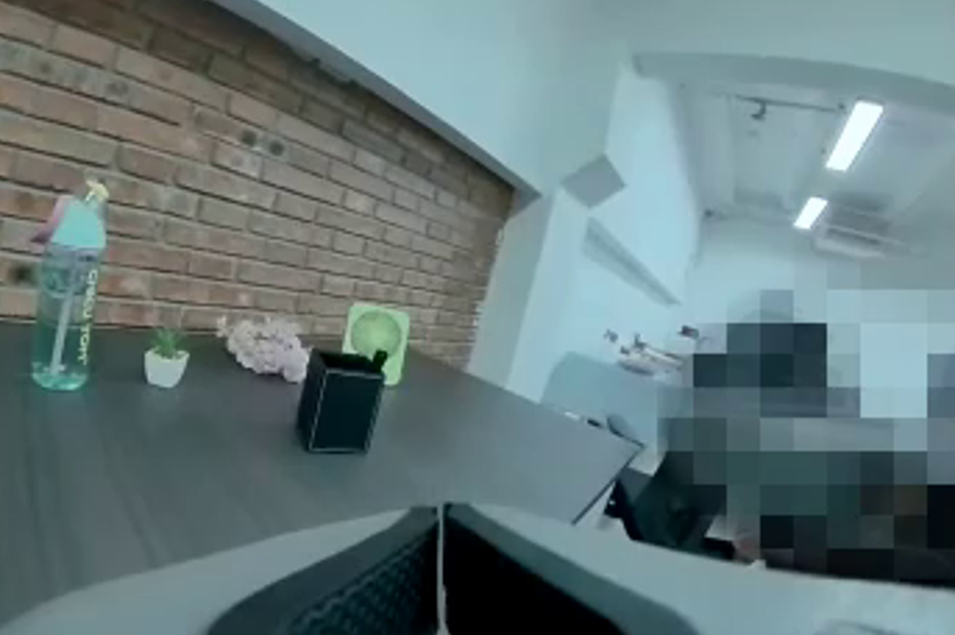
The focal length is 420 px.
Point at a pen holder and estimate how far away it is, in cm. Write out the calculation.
Location: (338, 396)
Edges: (303, 397), (377, 410)
Size in the image = √((377 − 303)² + (410 − 397)²) = 75 px
Real size ≈ 10.0 cm
Depth = focal length × real size / size in the image = 420 × 10.0 / 75 = 56.0 cm
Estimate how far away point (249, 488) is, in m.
0.408
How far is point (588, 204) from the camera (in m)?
1.890
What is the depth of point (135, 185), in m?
0.687
